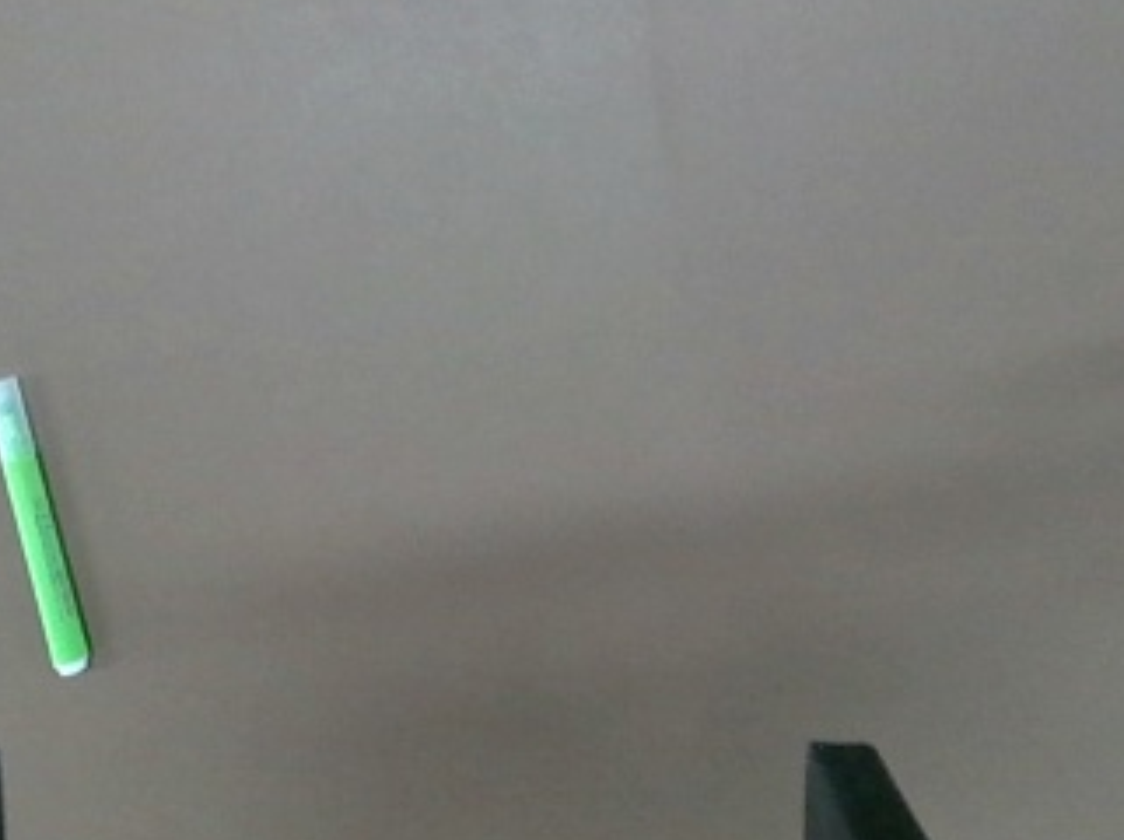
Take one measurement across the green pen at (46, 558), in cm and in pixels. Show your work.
True size ≈ 13.2 cm
Edge pixels: (0, 379), (76, 674)
Size in pixels = √((76 - 0)² + (674 - 379)²) = 305 px
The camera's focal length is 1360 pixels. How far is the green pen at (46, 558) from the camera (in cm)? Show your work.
Distance from the camera = focal length · true size / size in pixels = 1360 · 13.2 / 305 = 58.9 cm
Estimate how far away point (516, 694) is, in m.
0.585
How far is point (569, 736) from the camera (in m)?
0.585
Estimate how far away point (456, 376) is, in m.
0.581
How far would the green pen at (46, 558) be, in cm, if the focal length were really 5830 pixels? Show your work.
Distance from the camera = focal length · true size / size in pixels = 5830 · 13.2 / 305 = 252.3 cm
